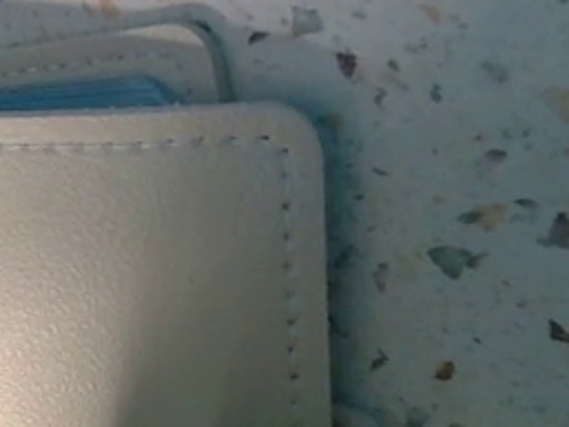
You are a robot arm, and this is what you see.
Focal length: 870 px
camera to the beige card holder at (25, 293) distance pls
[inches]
3.5 inches.
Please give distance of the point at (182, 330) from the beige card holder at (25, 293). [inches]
0.7 inches.
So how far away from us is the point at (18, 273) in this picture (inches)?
3.5 inches.
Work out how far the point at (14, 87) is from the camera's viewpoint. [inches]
3.9 inches.
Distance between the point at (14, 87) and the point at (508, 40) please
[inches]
2.1 inches.
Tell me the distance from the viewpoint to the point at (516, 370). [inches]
3.4 inches.
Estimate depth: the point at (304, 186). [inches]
3.3 inches.
